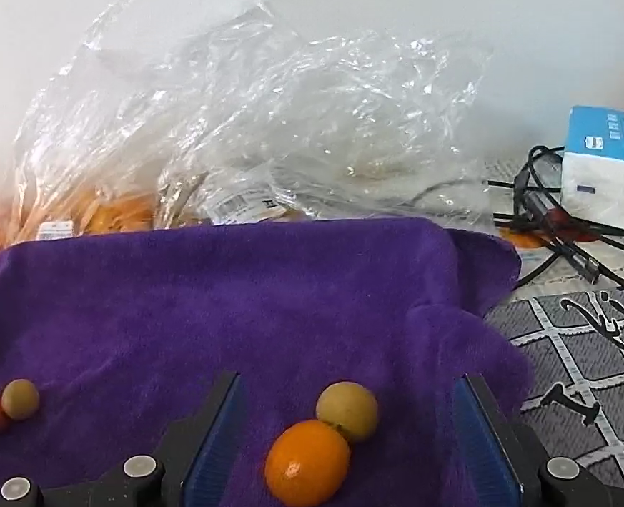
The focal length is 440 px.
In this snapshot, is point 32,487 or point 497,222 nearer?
point 32,487

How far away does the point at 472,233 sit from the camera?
25.8 centimetres

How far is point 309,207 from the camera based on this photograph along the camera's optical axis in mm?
300

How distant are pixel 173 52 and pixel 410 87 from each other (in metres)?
0.211

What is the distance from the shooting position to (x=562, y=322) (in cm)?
21.6

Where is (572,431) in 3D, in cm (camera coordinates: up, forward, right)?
(-8.0, 16.1, 11.6)

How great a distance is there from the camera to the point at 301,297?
26.6 centimetres

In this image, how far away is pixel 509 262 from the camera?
0.247 metres

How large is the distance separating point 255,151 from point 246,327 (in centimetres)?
14.9

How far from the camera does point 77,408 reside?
8.45 inches

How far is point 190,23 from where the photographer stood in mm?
345

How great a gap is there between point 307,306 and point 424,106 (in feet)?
0.578

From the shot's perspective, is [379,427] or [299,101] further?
[299,101]

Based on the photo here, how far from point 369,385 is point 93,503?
161 mm

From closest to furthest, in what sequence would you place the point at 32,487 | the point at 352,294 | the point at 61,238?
the point at 32,487 → the point at 352,294 → the point at 61,238

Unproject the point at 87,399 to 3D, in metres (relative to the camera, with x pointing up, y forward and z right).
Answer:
(-0.081, 0.219, -0.130)

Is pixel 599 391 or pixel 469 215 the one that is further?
pixel 469 215

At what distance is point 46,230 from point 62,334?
0.403ft

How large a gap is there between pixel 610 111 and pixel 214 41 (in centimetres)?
37.5

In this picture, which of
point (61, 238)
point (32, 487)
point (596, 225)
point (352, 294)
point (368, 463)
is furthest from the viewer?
point (61, 238)

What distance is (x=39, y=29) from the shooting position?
332mm

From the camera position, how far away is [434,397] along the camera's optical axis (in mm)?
180

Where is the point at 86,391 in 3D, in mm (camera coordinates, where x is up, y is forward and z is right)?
(-78, 223, -132)
